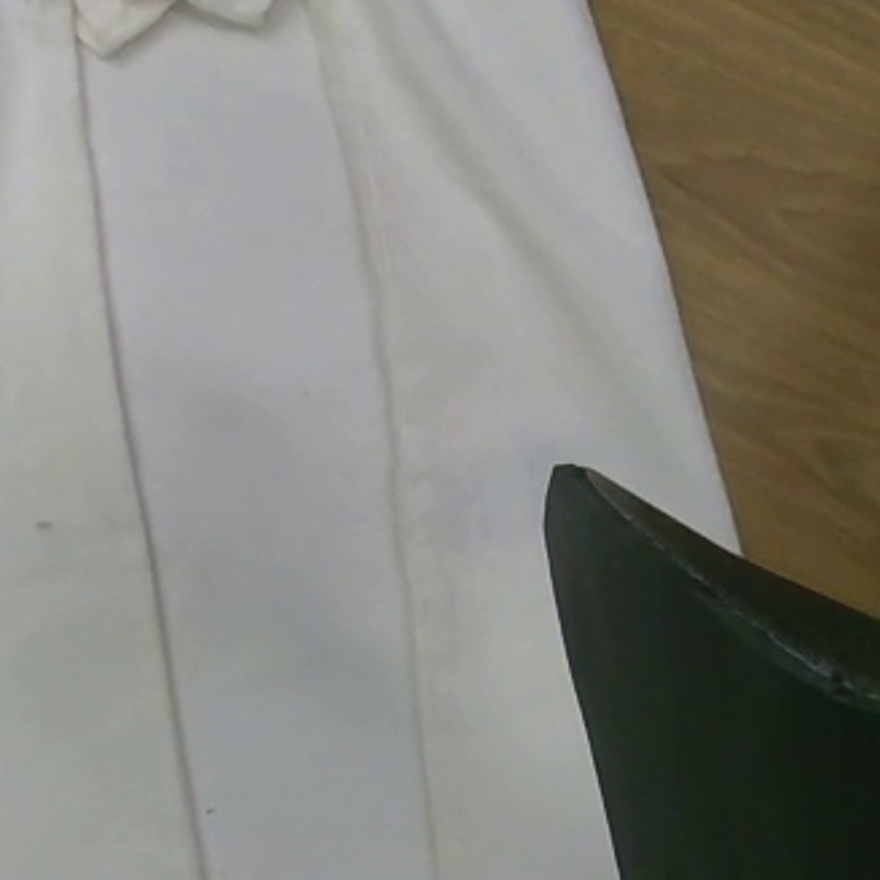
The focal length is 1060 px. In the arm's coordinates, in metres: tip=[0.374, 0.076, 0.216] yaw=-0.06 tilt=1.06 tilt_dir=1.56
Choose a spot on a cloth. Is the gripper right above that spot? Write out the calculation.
Cloth: at (229, 232)
Where the gripper would land: (330, 531)
Gap right in the image: about -0.032 m
Gap up in the image: about 0.095 m
Image right, in the arm's axes = (cos(yaw), sin(yaw)) = (cos(-0.06), sin(-0.06)) = (0.998, -0.060)
Image up, in the arm's axes = (-sin(yaw), cos(yaw)) = (0.060, 0.998)
Move = gap right * image right + gap up * image up = -0.032 * (0.998, -0.060) + 0.095 * (0.060, 0.998) = (-0.026, 0.097) m
Target = tip + move = (0.374, 0.076) + (-0.026, 0.097) = (0.348, 0.173) m
Length of the move = sqrt((-0.026)^2 + 0.097^2) = 0.100 m
Lined up (within 0.02 m)? 0.100 >= 0.02, so no
